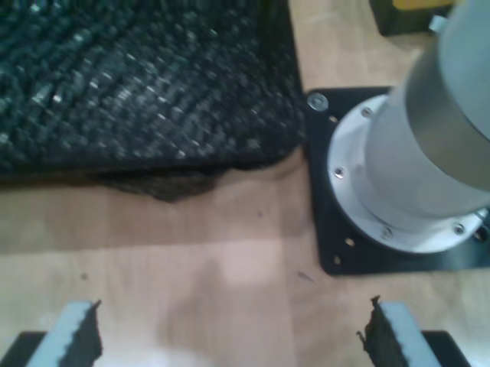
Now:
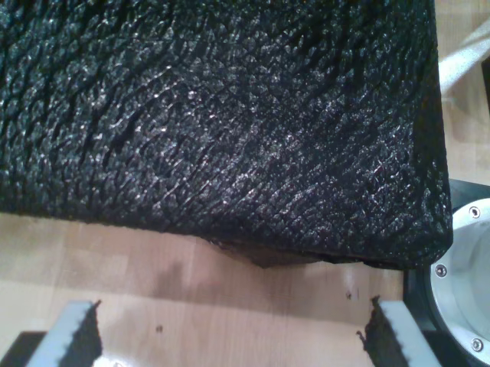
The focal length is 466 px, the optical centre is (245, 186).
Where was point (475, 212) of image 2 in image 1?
[367, 112]
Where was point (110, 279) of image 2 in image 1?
[31, 243]
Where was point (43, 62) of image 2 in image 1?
out of view
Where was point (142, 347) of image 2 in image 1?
[70, 296]
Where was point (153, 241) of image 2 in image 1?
[66, 202]
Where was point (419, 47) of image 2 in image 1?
out of view
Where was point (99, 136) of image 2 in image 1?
out of view
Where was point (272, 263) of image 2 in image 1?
[172, 195]
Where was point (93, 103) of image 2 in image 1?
out of view
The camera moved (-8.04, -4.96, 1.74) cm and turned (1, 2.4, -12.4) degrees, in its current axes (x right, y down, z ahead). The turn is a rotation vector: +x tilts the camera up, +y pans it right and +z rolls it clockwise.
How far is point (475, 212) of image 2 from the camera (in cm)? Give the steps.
Same point in image 1: (367, 112)
Lens distortion: small
Without the rotation = (367, 112) rotated by (-1, -2.4, 12.4) degrees = (358, 146)
Parallax in x = 358 − 475 = -117 px
Pixels from centre = 358 − 245 = 113 px
Depth = (focal length × move right − pixels from centre × move ahead) ÷ parallax = (466 × (-8.04) − 113 × 1.74) ÷ (-117) = (-3746.64 − 196.62) ÷ (-117) = -3943.26 ÷ (-117) = 33.7 cm
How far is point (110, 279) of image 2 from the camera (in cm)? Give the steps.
Same point in image 1: (31, 243)
Lens distortion: small
Without the rotation = (31, 243) rotated by (-1, -2.4, 12.4) degrees = (-2, 202)
Parallax in x = -2 − 110 = -112 px
Pixels from centre = -2 − 245 = -247 px
Depth = (focal length × move right − pixels from centre × move ahead) ÷ parallax = (466 × (-8.04) − (-247) × 1.74) ÷ (-112) = (-3746.64 − (-429.78)) ÷ (-112) = -3316.86 ÷ (-112) = 29.6 cm
